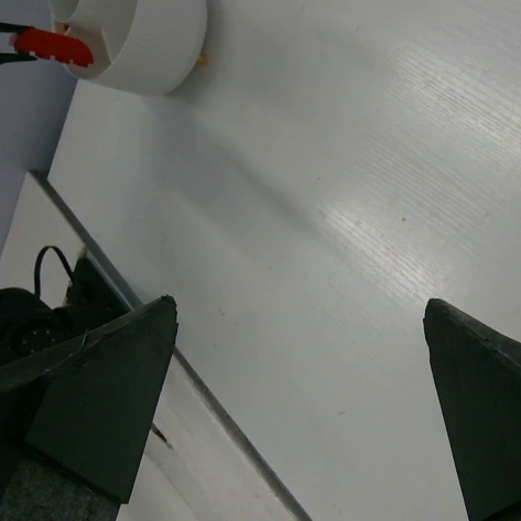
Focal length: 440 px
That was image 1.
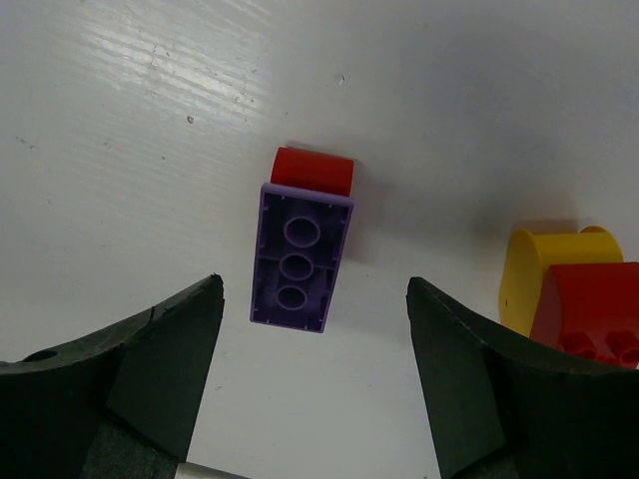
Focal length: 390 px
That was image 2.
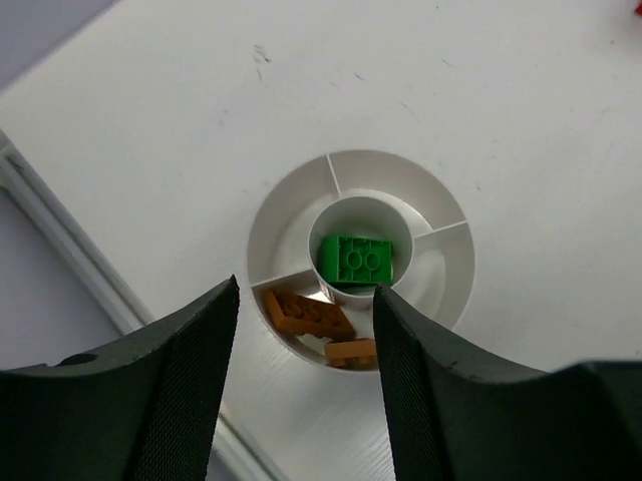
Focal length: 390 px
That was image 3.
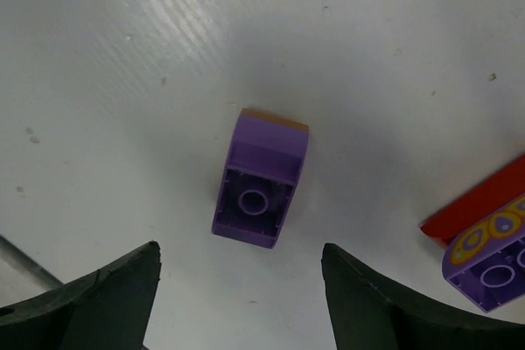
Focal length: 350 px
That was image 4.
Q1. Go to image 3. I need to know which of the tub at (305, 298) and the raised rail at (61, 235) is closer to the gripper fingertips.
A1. Go with the tub.

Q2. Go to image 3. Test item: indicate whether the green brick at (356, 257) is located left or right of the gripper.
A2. I'm going with right.

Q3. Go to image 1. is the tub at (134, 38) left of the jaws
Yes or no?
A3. Yes

